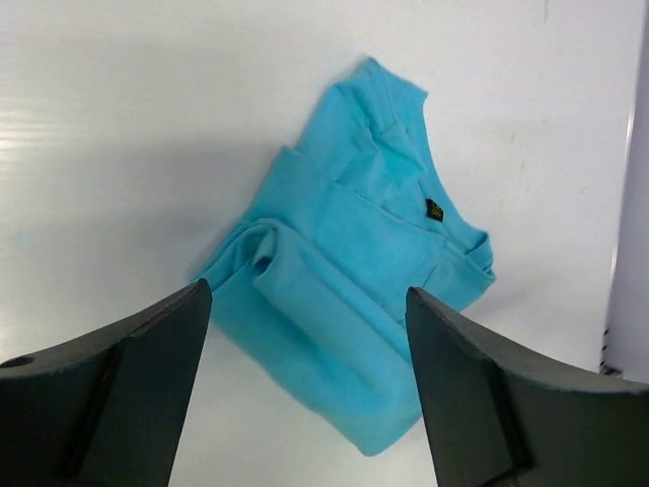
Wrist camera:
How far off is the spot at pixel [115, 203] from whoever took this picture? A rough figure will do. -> 21 centimeters
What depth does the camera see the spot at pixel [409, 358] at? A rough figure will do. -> 32 centimeters
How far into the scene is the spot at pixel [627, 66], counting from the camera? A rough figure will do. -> 51 centimeters
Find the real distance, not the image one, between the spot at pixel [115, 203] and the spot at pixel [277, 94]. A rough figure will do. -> 12 centimeters
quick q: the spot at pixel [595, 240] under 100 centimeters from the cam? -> yep
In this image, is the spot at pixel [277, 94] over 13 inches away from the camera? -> nope
